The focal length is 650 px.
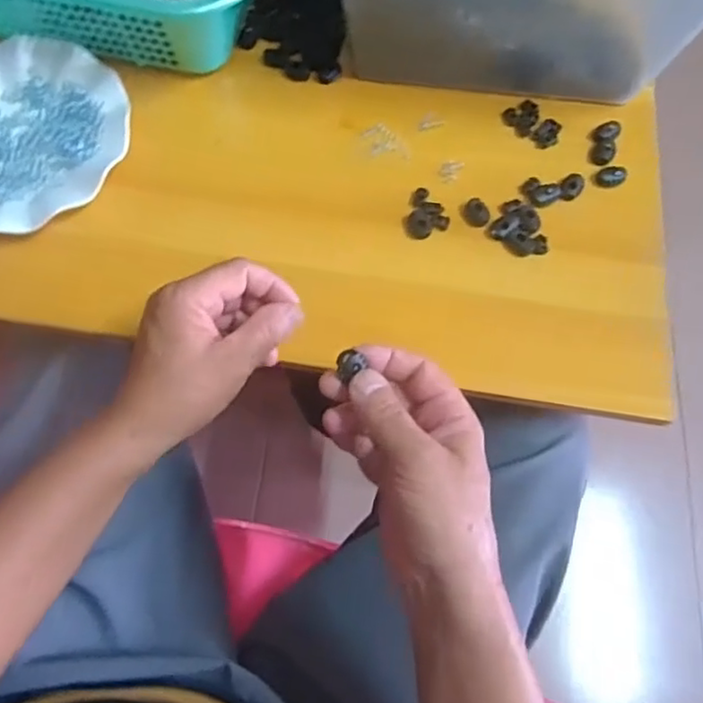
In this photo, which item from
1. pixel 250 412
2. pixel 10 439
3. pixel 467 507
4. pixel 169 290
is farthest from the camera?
pixel 250 412

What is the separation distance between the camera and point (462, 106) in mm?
542

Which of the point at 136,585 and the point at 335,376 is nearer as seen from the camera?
the point at 335,376

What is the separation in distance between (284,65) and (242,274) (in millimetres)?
256

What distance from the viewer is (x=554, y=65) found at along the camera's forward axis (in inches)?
20.40

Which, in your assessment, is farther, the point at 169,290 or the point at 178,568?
the point at 178,568

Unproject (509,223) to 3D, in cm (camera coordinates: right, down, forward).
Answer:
(12.0, -10.0, 49.8)

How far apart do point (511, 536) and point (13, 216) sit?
0.429 metres

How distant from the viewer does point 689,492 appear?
1.476 meters

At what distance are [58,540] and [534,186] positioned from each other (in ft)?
1.359

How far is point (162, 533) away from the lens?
0.510m

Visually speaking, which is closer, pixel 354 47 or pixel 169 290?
pixel 169 290

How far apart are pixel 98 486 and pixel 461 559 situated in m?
0.195

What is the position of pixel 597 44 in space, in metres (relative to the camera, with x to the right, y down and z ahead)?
(0.214, -0.269, 0.557)

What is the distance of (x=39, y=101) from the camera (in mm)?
508

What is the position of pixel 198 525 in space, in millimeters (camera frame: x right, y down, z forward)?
(-128, 142, 549)

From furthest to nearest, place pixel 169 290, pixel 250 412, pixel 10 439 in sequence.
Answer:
pixel 250 412, pixel 10 439, pixel 169 290

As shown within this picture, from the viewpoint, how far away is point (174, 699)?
1.449 feet

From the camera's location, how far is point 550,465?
19.24 inches

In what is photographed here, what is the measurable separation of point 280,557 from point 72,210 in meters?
0.345

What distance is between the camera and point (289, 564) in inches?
23.54

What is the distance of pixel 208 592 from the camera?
0.537 m
